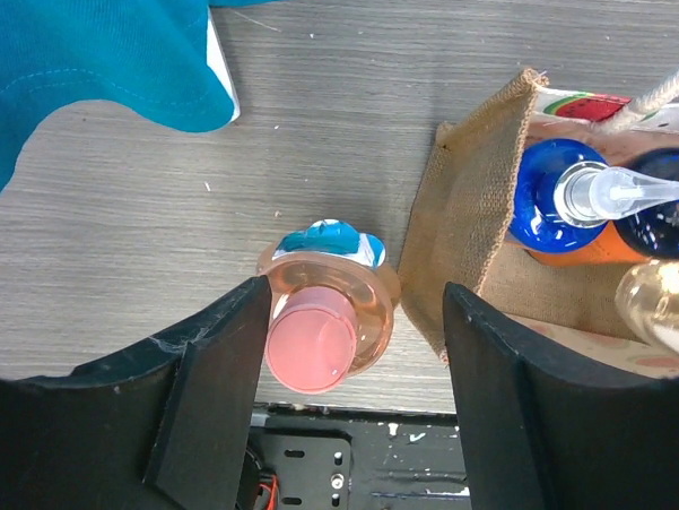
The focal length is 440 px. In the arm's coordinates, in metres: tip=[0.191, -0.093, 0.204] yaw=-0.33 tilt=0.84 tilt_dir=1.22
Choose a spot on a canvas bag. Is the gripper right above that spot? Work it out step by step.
Canvas bag: pixel (460, 218)
Spot straight below the gripper: (353, 280)
Error right in the picture ≈ 0.058 m
Error up in the picture ≈ 0.026 m
Picture right, in the arm's axes = (cos(yaw), sin(yaw)) = (cos(-0.33), sin(-0.33)) = (0.946, -0.324)
Picture up, in the arm's axes = (-sin(yaw), cos(yaw)) = (0.324, 0.946)
Move = error right × picture right + error up × picture up = 0.058 × (0.946, -0.324) + 0.026 × (0.324, 0.946) = (0.063, 0.006) m
Goal = tip + move = (0.191, -0.093) + (0.063, 0.006) = (0.254, -0.087) m
Distance to move = √(0.063² + 0.006²) = 0.063 m
Lined up (within 0.02 m)? 0.063 ≥ 0.02, so no
